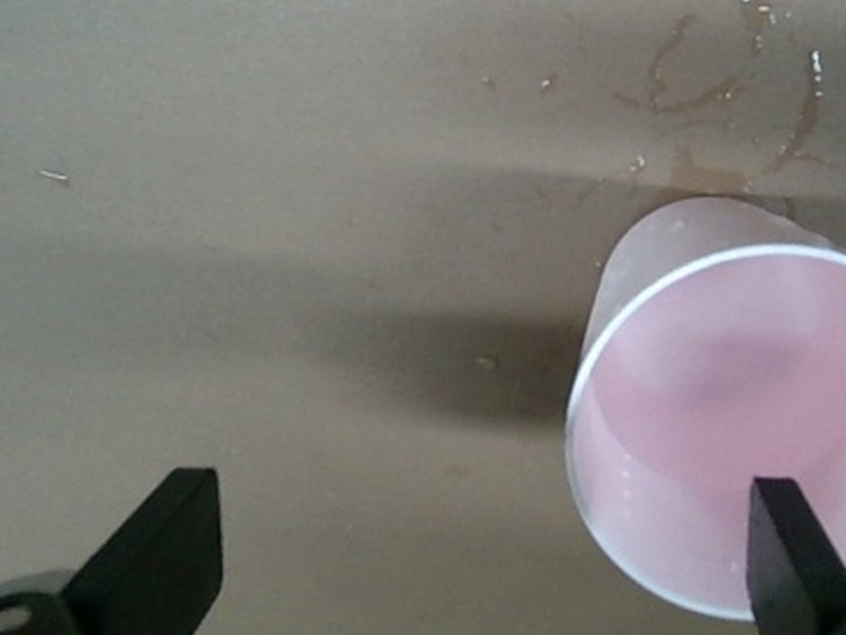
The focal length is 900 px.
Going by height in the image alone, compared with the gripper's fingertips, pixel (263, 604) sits lower.
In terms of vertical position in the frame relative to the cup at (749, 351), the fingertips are further down.
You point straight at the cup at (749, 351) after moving 0.067 m right and 0.009 m up.
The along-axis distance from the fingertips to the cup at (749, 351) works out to 0.086 m.
